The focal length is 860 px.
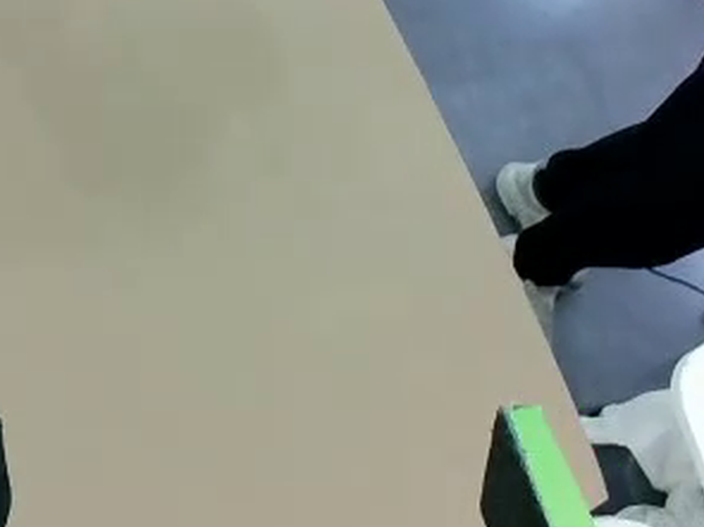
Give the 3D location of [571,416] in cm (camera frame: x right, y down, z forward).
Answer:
(20.1, 13.9, 76.6)

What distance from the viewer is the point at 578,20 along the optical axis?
7.458 ft

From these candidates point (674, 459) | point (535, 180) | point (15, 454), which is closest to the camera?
point (15, 454)

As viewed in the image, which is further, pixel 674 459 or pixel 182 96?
pixel 674 459

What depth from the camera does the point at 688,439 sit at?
83.0 cm

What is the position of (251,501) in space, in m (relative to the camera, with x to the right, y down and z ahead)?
(-0.071, 0.179, 0.629)

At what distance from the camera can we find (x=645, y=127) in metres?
1.352

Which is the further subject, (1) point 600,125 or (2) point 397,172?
(1) point 600,125

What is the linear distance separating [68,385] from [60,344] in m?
0.031

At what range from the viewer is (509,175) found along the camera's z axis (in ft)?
6.173

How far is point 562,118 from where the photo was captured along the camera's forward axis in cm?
211.2

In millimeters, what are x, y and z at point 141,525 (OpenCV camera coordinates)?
(-146, 191, 594)

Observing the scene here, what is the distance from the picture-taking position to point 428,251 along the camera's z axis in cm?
76.2

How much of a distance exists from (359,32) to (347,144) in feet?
0.418

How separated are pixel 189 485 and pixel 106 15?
1.343ft

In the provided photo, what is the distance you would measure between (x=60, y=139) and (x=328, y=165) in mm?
231

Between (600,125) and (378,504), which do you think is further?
(600,125)

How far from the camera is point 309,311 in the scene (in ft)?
2.294

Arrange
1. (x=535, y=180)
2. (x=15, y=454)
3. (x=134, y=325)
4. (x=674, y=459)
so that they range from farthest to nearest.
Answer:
(x=535, y=180), (x=674, y=459), (x=134, y=325), (x=15, y=454)

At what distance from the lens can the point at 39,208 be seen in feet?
2.104

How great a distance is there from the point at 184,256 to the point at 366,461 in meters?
0.217

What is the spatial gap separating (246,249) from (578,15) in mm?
1866

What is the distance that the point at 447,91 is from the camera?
6.567ft
